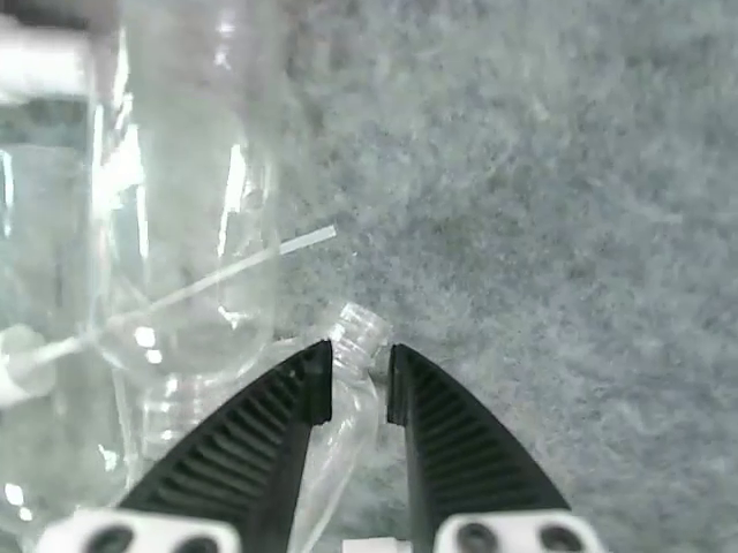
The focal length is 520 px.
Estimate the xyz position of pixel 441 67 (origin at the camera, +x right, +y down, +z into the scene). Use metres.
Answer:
(0.016, -0.056, 0.139)

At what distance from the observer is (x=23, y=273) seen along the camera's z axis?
16.4 centimetres

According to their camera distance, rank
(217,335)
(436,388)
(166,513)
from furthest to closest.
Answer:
(217,335) → (436,388) → (166,513)

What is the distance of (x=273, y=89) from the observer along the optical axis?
0.474 ft

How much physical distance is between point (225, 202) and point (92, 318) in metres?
0.058

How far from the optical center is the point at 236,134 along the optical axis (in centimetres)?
14.8

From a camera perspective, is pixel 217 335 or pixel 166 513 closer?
pixel 166 513

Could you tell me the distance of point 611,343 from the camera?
150mm

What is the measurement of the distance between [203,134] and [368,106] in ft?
0.157

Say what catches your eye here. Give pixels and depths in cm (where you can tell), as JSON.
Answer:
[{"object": "larger bottle", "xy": [173, 230], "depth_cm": 15.6}, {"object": "clear bottle", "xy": [345, 402]}]

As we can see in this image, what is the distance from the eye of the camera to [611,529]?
16.2cm

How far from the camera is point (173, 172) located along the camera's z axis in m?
0.152

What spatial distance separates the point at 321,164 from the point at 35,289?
3.94 inches

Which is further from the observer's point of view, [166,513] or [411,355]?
[411,355]

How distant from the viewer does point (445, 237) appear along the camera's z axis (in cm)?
14.9

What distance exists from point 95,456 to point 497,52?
0.177 meters

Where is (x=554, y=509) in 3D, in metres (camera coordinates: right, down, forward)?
(0.027, 0.036, 0.082)

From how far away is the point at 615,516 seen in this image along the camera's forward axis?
0.161 m
